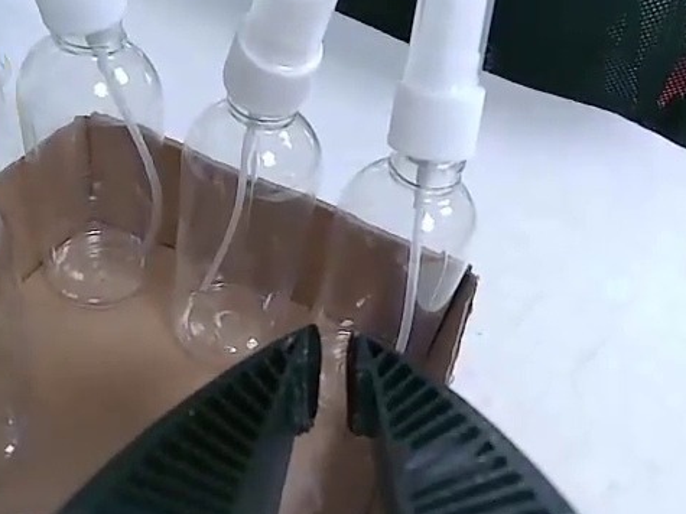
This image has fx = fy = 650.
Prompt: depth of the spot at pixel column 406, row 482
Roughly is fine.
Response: 90 millimeters

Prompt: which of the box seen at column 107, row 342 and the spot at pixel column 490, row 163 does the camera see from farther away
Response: the spot at pixel column 490, row 163

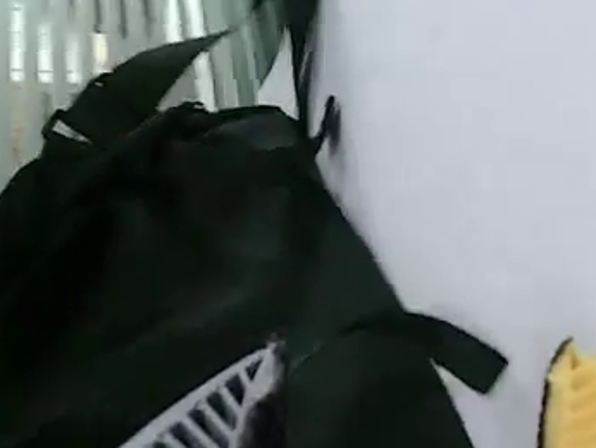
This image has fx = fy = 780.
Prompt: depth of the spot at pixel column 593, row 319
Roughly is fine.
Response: 210 millimeters

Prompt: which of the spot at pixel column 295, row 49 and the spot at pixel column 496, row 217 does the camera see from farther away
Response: the spot at pixel column 295, row 49

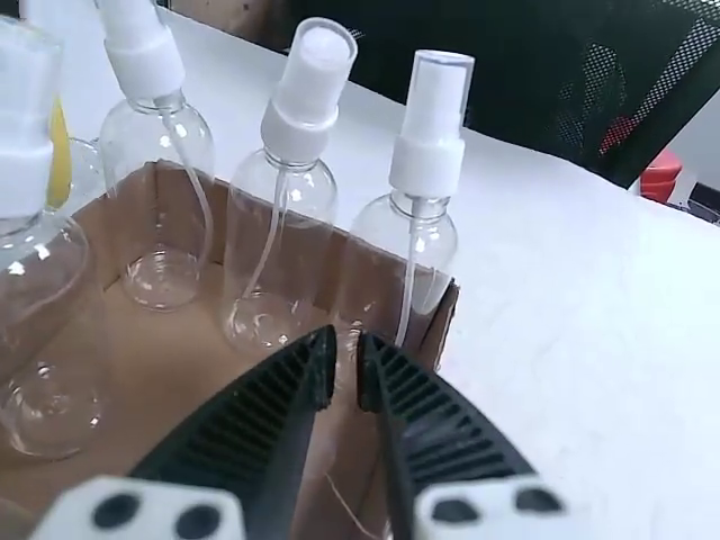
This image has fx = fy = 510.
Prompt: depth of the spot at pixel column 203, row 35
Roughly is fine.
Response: 465 millimeters

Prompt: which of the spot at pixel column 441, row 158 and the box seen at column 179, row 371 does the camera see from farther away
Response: the box seen at column 179, row 371

